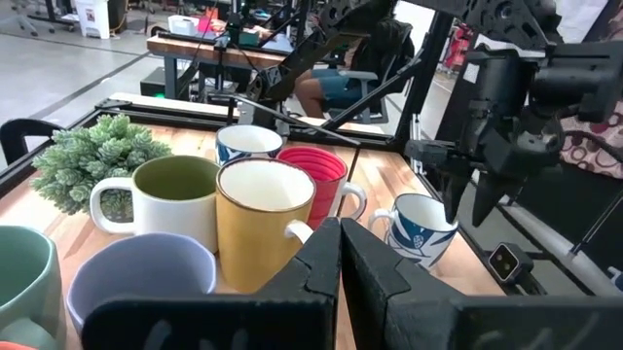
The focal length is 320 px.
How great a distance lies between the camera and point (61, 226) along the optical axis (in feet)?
1.366

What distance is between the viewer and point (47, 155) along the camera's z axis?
35.9cm

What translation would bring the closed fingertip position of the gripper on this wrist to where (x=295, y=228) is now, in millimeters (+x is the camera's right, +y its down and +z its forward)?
(-26, 25, 163)

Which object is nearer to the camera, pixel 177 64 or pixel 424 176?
pixel 424 176

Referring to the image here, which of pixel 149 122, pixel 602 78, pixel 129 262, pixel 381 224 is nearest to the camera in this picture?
pixel 129 262

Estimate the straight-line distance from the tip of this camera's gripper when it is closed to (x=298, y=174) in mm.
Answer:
216

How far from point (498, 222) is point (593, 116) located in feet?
7.571

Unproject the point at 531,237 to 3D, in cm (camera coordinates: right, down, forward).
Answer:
(149.5, 41.4, 214.5)

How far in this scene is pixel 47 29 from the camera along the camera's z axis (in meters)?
4.821

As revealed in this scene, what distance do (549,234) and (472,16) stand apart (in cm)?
234.3

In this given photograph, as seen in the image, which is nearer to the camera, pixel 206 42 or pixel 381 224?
pixel 381 224

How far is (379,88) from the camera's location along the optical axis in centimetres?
74.8

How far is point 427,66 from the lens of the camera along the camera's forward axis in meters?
0.721

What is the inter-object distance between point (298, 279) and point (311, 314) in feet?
0.098

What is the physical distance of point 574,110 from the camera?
1.043ft

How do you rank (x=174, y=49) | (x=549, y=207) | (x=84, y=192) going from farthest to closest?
(x=549, y=207)
(x=174, y=49)
(x=84, y=192)

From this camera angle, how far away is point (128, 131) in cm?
40.2

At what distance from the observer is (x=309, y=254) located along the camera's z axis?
0.250ft

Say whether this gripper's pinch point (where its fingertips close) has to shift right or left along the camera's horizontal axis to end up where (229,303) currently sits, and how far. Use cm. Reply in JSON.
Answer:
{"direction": "left", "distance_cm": 1.9}

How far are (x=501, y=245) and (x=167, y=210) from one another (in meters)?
0.467

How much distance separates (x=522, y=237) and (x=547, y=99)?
226.8 cm

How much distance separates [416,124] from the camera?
0.781 meters

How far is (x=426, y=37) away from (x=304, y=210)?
599 mm

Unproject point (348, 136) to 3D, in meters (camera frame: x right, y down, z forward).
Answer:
(0.094, -0.109, 0.841)

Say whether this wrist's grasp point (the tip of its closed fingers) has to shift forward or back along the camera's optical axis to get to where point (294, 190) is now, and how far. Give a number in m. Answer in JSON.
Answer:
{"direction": "forward", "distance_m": 0.204}

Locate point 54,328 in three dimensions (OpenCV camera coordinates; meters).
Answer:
(-0.180, 0.104, 0.216)

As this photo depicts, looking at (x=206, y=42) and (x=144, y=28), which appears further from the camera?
(x=144, y=28)
